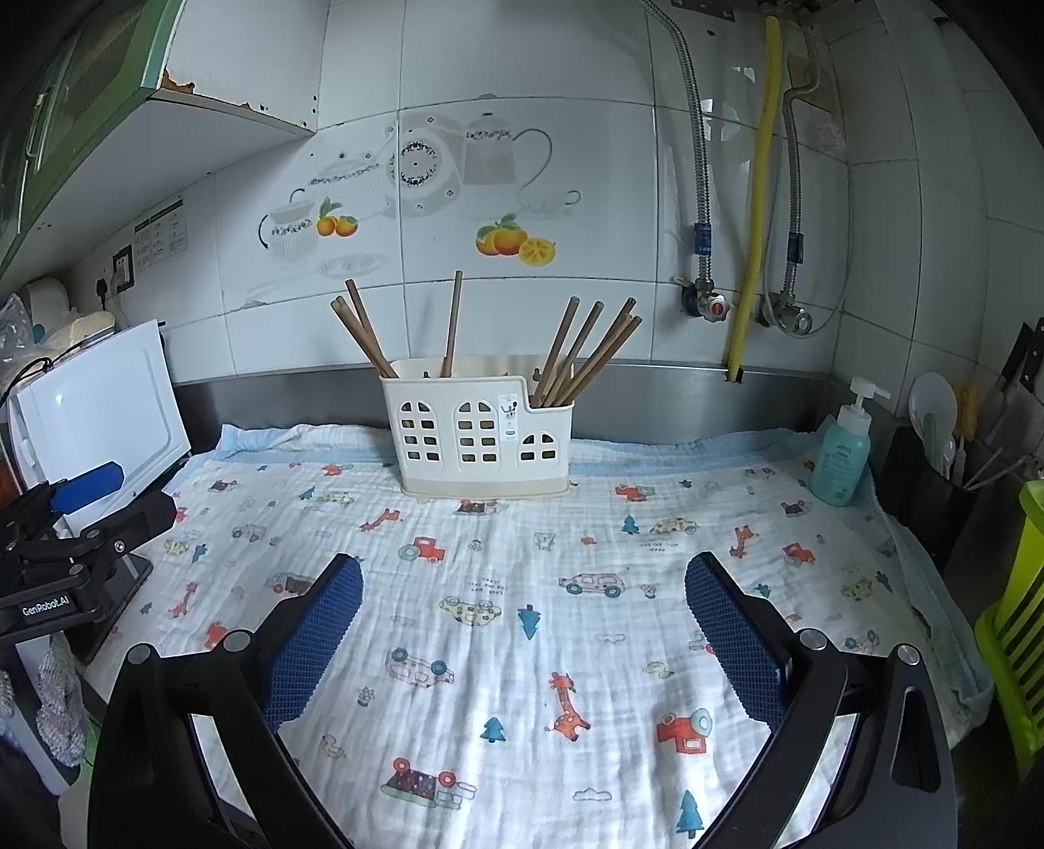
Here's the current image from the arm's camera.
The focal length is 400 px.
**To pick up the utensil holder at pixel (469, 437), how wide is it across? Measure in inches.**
7.4in

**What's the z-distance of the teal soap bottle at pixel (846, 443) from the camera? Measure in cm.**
36.5cm

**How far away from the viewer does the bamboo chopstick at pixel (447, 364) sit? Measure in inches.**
16.7in

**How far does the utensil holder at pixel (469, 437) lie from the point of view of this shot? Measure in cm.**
40.5cm

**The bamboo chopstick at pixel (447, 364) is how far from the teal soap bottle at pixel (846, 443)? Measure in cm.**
48.1cm

